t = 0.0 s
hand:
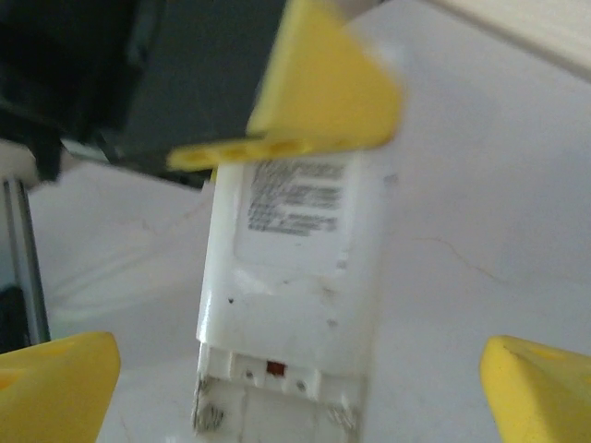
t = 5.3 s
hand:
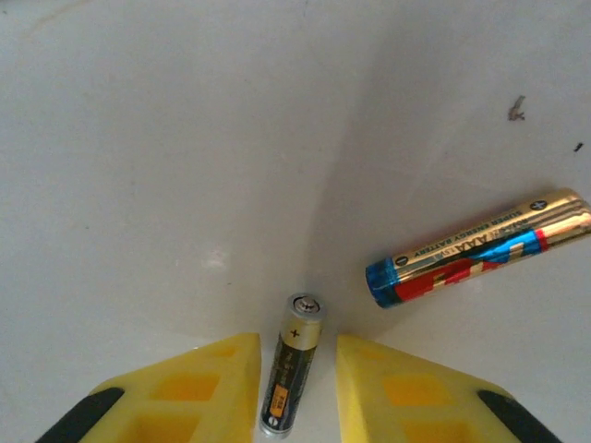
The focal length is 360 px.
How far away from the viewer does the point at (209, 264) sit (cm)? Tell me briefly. Somewhere near 9.1 cm.
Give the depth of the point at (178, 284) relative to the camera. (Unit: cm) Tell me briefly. I'd estimate 9.5 cm.
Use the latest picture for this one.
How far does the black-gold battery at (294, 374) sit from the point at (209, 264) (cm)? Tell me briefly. About 3.4 cm.
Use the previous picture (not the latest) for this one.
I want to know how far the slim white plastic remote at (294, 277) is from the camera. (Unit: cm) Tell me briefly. Close to 10.1 cm.
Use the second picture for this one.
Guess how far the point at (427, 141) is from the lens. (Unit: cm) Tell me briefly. Depth: 7.2 cm.
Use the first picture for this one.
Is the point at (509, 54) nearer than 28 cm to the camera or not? no
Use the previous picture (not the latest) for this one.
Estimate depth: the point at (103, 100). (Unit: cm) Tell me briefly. That's 9.6 cm.
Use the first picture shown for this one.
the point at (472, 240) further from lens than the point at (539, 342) yes
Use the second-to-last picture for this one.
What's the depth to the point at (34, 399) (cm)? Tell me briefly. Approximately 6.6 cm.
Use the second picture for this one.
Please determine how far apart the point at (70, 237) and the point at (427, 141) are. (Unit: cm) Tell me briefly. Estimated: 9.2 cm.
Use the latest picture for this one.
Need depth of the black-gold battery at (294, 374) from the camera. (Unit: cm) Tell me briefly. Looks like 8.9 cm.
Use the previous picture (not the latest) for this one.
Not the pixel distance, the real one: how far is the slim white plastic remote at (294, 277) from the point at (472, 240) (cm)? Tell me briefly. I get 32.1 cm.
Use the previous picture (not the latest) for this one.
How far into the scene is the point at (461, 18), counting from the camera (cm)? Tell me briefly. Approximately 57.4 cm.
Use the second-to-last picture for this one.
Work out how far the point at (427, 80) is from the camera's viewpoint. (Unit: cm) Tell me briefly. 50.3 cm or so.
